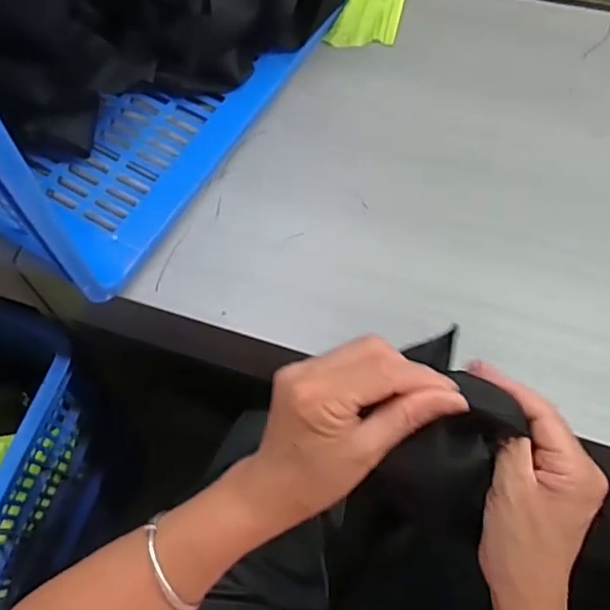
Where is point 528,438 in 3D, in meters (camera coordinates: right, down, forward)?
(0.133, 0.080, 0.368)

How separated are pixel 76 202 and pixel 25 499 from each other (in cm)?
36.7

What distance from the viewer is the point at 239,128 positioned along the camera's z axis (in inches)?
22.29

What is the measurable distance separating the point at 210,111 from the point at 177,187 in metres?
0.091

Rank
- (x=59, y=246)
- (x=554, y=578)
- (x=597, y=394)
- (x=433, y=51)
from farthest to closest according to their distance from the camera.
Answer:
(x=433, y=51) → (x=597, y=394) → (x=59, y=246) → (x=554, y=578)

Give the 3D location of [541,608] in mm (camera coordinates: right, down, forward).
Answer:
(134, 174, 353)

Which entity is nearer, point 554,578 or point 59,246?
point 554,578

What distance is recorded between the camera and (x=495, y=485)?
0.362m

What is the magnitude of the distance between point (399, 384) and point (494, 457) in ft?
0.324

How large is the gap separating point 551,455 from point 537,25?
0.495 metres

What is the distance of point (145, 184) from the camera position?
539mm

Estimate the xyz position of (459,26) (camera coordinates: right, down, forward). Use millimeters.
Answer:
(164, -302, 653)

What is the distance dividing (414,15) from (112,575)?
0.615 meters

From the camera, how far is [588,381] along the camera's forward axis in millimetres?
531

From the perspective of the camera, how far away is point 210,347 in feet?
2.235

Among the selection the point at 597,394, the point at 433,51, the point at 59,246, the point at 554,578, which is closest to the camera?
the point at 554,578

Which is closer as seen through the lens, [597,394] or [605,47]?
[597,394]

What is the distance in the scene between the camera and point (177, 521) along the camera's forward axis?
1.178ft

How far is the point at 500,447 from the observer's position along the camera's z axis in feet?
1.216

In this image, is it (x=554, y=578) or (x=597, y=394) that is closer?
(x=554, y=578)

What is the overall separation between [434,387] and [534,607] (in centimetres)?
14.8

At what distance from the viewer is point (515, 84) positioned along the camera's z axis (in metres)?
0.646

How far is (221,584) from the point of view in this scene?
494 mm
